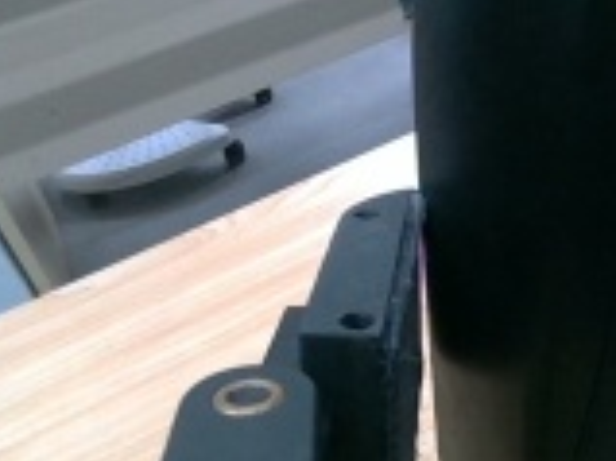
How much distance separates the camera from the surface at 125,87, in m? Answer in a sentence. The range from the camera to the surface at 125,87 is 1.528 m.
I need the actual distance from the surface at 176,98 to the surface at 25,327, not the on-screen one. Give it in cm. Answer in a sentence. The segment joining the surface at 176,98 and the surface at 25,327 has a length of 107.8 cm.
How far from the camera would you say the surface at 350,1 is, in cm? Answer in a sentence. The surface at 350,1 is at a depth of 159.6 cm.
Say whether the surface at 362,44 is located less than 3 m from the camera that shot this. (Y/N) Y.
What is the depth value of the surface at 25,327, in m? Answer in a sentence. In camera coordinates, the surface at 25,327 has a depth of 0.541 m.
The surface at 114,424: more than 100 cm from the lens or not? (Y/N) N.
